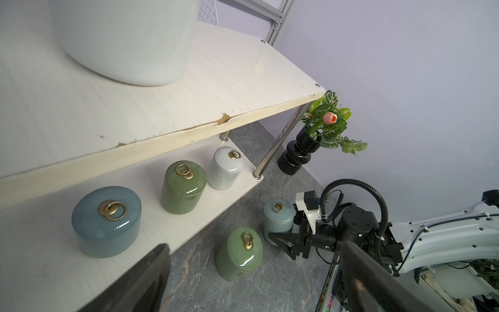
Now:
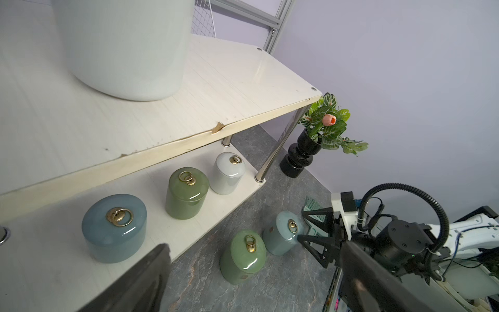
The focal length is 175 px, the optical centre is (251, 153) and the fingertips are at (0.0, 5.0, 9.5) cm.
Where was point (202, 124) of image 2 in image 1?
[207, 114]
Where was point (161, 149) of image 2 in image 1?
[163, 139]
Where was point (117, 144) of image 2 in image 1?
[114, 132]
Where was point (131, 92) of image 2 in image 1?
[131, 76]
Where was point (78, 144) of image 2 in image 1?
[69, 129]
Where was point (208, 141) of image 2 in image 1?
[212, 133]
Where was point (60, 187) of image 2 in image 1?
[48, 178]
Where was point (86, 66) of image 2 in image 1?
[81, 44]
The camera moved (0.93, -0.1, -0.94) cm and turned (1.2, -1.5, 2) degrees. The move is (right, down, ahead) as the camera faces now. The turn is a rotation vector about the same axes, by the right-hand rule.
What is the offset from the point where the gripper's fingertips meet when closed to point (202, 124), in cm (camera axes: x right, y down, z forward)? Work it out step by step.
Match in image 1: (207, 114)
Lens distortion: small
With the camera's turn undone = (207, 114) rotated by (-1.2, 1.5, -2) degrees = (211, 120)
Disparity in x = 211 - 202 = 9 px, too small to triangulate
Depth by eye ~ 14.2 cm
Right of the camera = (x - centre x) * depth / focal length = (202 - 251) * 14.2 / 175 = -4.0 cm
Down from the camera = (y - centre y) * depth / focal length = (124 - 153) * 14.2 / 175 = -2.4 cm
Offset = (right, down, depth) - fingertips = (-4.0, -2.4, 14.2) - (0.0, 5.0, 9.5) = (-4.0, -7.4, 4.7) cm
Is that point where the fingertips would close? no
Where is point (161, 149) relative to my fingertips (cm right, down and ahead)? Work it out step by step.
Match in image 1: (163, 139)
Lens distortion: small
With the camera's turn undone = (163, 139) rotated by (-1.2, 1.5, -2) degrees = (168, 146)
Disparity in x = 168 - 161 = 7 px, too small to triangulate
Depth by eye ~ 11.2 cm
Right of the camera = (x - centre x) * depth / focal length = (161 - 251) * 11.2 / 175 = -5.8 cm
Down from the camera = (y - centre y) * depth / focal length = (149 - 153) * 11.2 / 175 = -0.3 cm
Offset = (right, down, depth) - fingertips = (-5.8, -0.3, 11.2) - (0.0, 5.0, 9.5) = (-5.8, -5.3, 1.7) cm
Is that point where the fingertips would close? no
